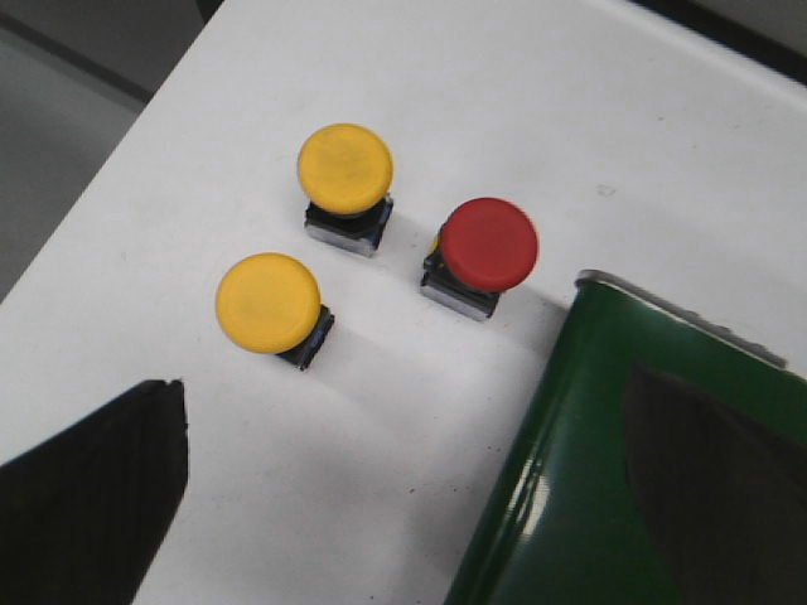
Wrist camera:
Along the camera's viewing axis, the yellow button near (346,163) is 24.4 cm out.
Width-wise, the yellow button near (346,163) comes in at 3.7 cm.
